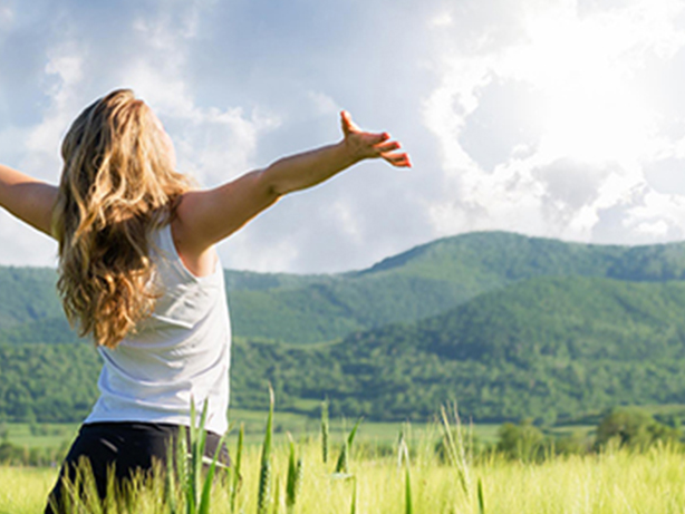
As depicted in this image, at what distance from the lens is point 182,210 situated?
331 centimetres

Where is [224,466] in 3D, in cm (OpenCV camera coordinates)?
(-36, 64, 283)

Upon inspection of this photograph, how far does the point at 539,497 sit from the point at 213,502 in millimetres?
1737

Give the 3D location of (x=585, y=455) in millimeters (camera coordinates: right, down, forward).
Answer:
(2152, 1755, 7960)

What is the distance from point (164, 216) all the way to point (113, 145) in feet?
1.07

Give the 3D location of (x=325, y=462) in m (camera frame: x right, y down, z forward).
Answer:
(-0.05, 0.56, 2.50)

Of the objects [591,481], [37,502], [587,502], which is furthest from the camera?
[37,502]

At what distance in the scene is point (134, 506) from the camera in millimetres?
2798

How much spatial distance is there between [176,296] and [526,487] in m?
1.98

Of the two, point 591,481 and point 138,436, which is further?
point 591,481

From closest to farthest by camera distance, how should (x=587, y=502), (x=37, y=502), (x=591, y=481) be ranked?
(x=587, y=502), (x=591, y=481), (x=37, y=502)

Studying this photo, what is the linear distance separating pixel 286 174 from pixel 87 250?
31.9 inches

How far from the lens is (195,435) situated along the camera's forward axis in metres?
2.71

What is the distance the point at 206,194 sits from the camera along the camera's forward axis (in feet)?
10.6

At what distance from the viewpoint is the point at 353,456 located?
3.01m

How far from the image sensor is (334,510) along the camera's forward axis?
2.56 m

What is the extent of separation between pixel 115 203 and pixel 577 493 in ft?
6.84

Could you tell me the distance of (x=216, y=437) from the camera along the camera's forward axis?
3.11m

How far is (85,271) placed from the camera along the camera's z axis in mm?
3238

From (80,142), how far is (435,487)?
1.81m

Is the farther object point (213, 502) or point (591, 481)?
point (591, 481)

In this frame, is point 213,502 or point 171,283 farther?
point 171,283

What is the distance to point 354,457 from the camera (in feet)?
9.90
